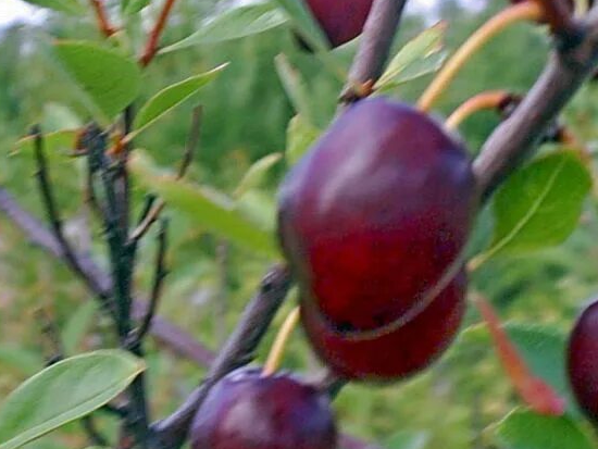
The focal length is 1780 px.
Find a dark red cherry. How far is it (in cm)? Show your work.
Location: (377, 216)
Edges: (339, 332), (411, 109)
Size in pixels = sqrt((411 - 339)**2 + (332 - 109)**2) = 234 px
Physical size ~ 2.0 cm
Distance = focal length * physical size / size in pixels = 1780 * 2.0 / 234 = 15.2 cm
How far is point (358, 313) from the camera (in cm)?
15.8
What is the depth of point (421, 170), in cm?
15.3
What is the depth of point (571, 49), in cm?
15.0
